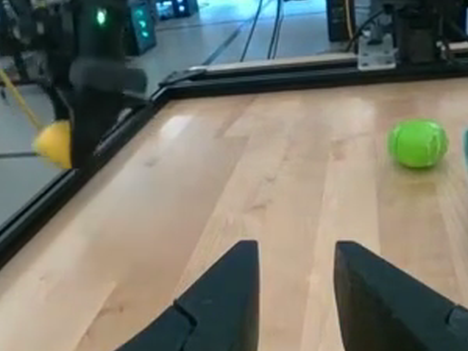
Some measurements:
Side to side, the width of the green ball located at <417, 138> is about 49 mm.
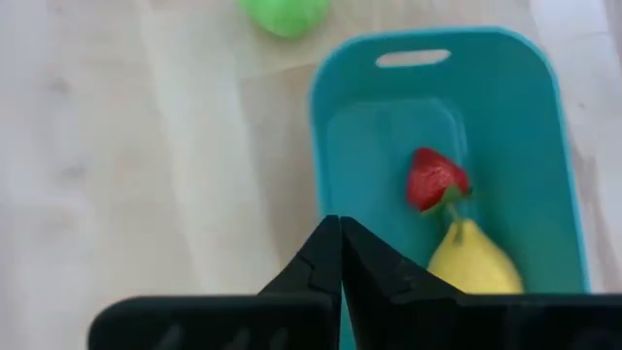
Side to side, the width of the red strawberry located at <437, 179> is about 27 mm.
